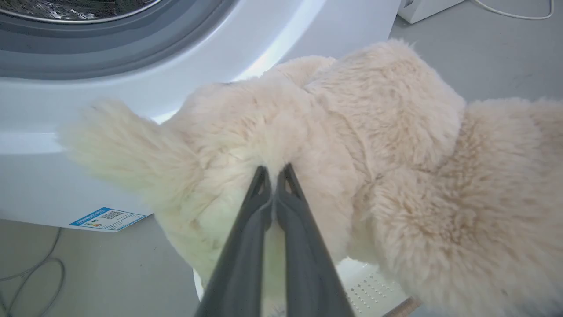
Camera distance of the spot at (113, 266)? No need to be exact. Tell me briefly.
445 millimeters from the camera.
Does the spot at (111, 205) appear deeper in the image than the spot at (323, 23)?
yes
Depth estimate for the spot at (150, 302), please. No need to be exact. Tell me briefly.
Depth: 408 millimeters.
Find the real distance, not the image one, between the spot at (113, 266) and the spot at (140, 61). No need to be exact. Tell me briefly.
Best guess: 455 millimeters.
